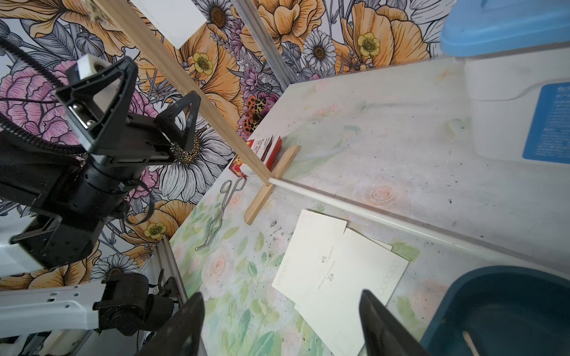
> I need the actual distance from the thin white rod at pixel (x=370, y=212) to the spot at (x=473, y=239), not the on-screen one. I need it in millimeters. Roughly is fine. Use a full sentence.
The distance of the thin white rod at pixel (x=370, y=212) from the spot at (x=473, y=239) is about 115 mm.
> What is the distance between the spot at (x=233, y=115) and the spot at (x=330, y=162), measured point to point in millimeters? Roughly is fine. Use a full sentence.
The spot at (x=233, y=115) and the spot at (x=330, y=162) sit about 446 mm from each other.
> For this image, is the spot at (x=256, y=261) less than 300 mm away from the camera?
no
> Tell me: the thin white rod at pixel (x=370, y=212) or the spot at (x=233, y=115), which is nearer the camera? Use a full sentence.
Between the thin white rod at pixel (x=370, y=212) and the spot at (x=233, y=115), the one more in the foreground is the thin white rod at pixel (x=370, y=212).
